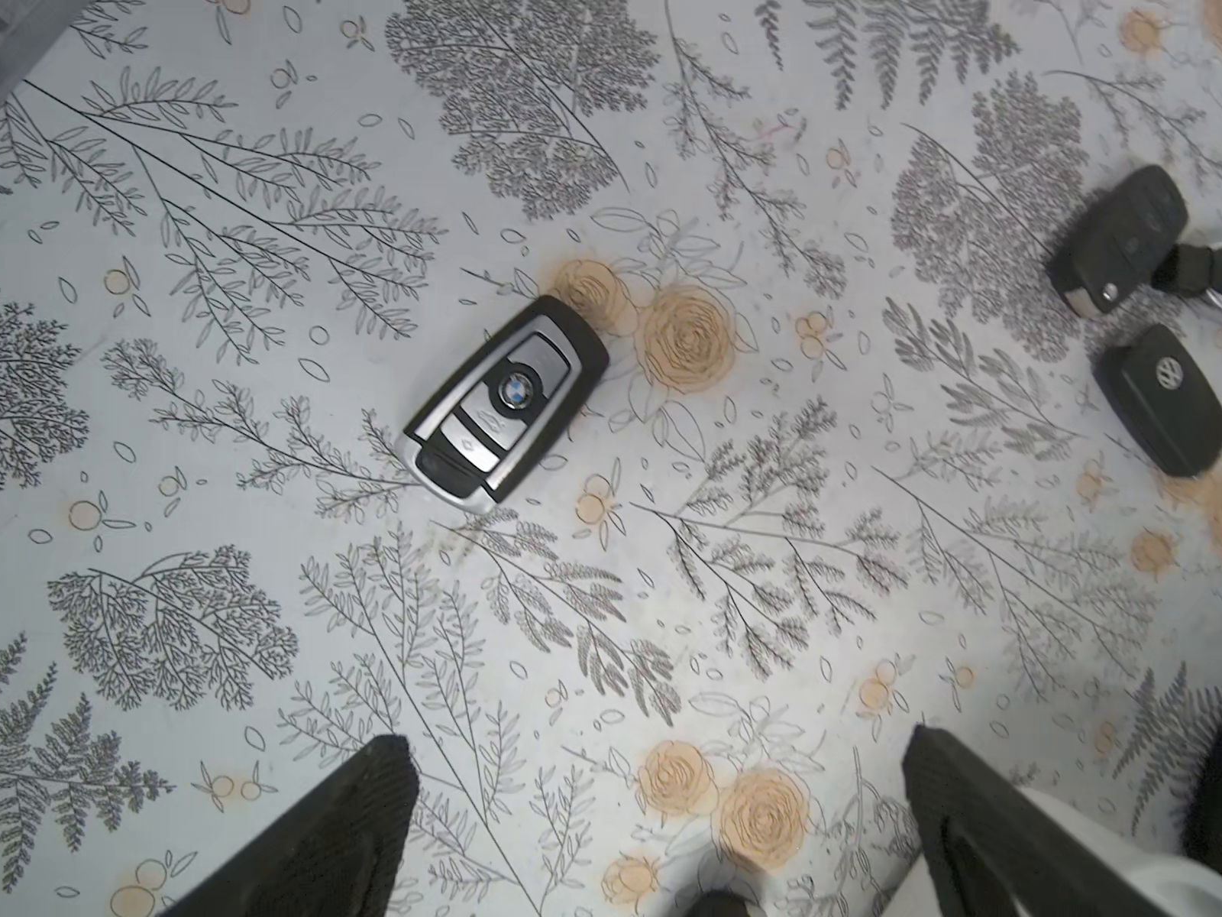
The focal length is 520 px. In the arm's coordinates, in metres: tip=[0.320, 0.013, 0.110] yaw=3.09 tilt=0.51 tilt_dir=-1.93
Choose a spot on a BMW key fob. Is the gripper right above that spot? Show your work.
BMW key fob: at (507, 402)
Where the gripper would land: (607, 608)
Gap right in the picture ≈ -0.035 m
Gap up in the picture ≈ 0.070 m
Picture right, in the arm's axes = (cos(yaw), sin(yaw)) = (cos(3.09), sin(3.09)) = (-0.999, 0.052)
Picture up, in the arm's axes = (-sin(yaw), cos(yaw)) = (-0.052, -0.999)
Move = gap right * picture right + gap up * picture up = -0.035 * (-0.999, 0.052) + 0.070 * (-0.052, -0.999) = (0.031, -0.072) m
Target = tip + move = (0.320, 0.013) + (0.031, -0.072) = (0.351, -0.059) m
Distance to move = sqrt(0.031^2 + (-0.072)^2) = 0.078 m
Lined up (within 0.02 m)? 0.078 >= 0.02, so no
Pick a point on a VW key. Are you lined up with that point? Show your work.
VW key: at (1166, 402)
Where the gripper would land: (607, 608)
Gap right in the picture ≈ 0.233 m
Gap up in the picture ≈ 0.074 m
Picture right, in the arm's axes = (cos(yaw), sin(yaw)) = (cos(3.09), sin(3.09)) = (-0.999, 0.052)
Picture up, in the arm's axes = (-sin(yaw), cos(yaw)) = (-0.052, -0.999)
Move = gap right * picture right + gap up * picture up = 0.233 * (-0.999, 0.052) + 0.074 * (-0.052, -0.999) = (-0.237, -0.062) m
Target = tip + move = (0.320, 0.013) + (-0.237, -0.062) = (0.083, -0.049) m
Distance to move = sqrt((-0.237)^2 + (-0.062)^2) = 0.245 m
Lined up (within 0.02 m)? 0.245 >= 0.02, so no
